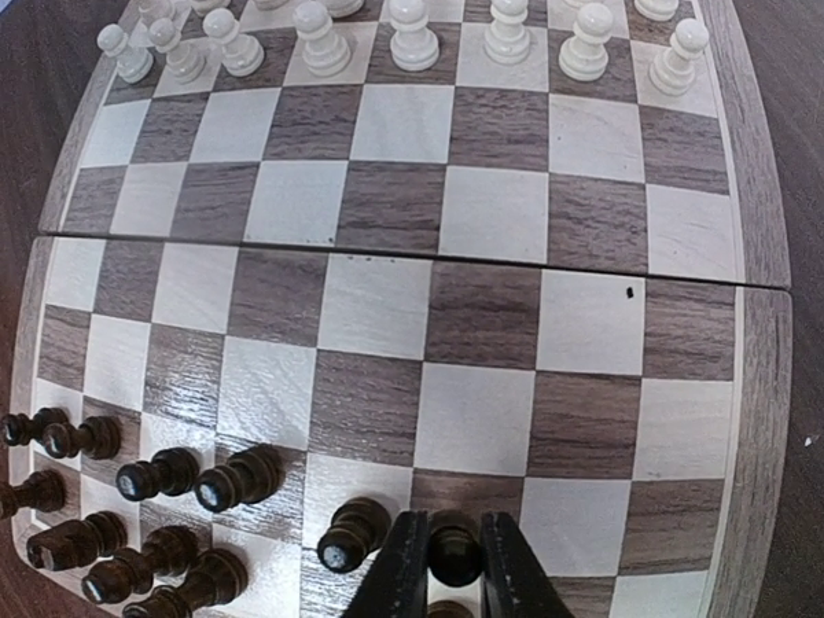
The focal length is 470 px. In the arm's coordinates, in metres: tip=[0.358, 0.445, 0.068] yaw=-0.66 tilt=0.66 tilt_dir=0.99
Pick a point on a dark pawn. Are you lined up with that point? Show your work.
Dark pawn: pixel (455, 545)
Going straight down, the gripper lands at: (453, 533)
Offset right in the image ≈ 0.001 m
Offset up in the image ≈ 0.000 m
Image right, in the arm's axes = (cos(yaw), sin(yaw)) = (cos(-0.66), sin(-0.66)) = (0.790, -0.613)
Image up, in the arm's axes = (-sin(yaw), cos(yaw)) = (0.613, 0.790)
Move = offset right × image right + offset up × image up = 0.001 × (0.790, -0.613) + 0.000 × (0.613, 0.790) = (0.001, -0.001) m
New position = tip + move = (0.358, 0.445) + (0.001, -0.001) = (0.359, 0.444) m
Distance to move = √(0.001² + (-0.001)²) = 0.001 m
Lined up (within 0.02 m)? 0.001 < 0.02, so yes
